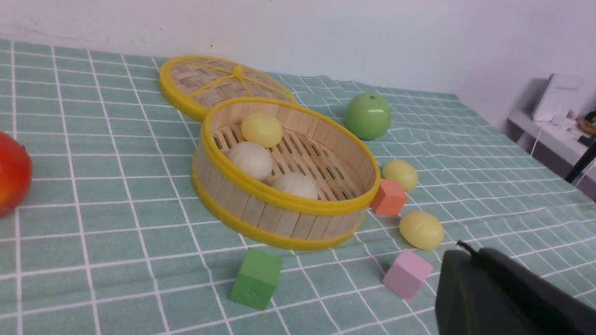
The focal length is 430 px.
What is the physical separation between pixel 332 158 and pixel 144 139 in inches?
9.51

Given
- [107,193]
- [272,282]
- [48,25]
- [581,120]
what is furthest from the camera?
[581,120]

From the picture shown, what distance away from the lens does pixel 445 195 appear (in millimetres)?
678

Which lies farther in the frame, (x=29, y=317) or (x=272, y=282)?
(x=272, y=282)

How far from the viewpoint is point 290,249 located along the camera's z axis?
459mm

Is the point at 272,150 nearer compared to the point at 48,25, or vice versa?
the point at 272,150

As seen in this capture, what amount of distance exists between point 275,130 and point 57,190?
0.250 metres

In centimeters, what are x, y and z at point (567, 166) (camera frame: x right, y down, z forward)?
(74.9, -0.2, 120.2)

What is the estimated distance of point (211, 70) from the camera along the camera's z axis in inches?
27.44

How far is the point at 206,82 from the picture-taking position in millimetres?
655

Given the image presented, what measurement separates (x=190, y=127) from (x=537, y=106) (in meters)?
1.079

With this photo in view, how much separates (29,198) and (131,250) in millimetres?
107

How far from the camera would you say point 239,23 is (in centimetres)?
76.8

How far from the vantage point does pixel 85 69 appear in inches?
24.76

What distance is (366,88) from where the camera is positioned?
958 millimetres

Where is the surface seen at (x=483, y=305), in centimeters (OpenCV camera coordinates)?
(3.8, 2.9, 8.9)

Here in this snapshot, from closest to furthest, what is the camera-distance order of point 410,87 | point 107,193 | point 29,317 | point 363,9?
point 29,317 < point 107,193 < point 363,9 < point 410,87

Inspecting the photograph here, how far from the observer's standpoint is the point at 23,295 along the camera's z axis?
32.0 centimetres

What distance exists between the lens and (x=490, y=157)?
2.897 ft

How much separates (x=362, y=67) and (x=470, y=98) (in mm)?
395

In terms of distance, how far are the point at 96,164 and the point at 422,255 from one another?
1.254 ft

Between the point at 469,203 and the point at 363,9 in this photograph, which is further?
the point at 363,9

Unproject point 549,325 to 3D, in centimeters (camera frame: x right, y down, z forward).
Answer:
(4.9, 3.1, 8.3)
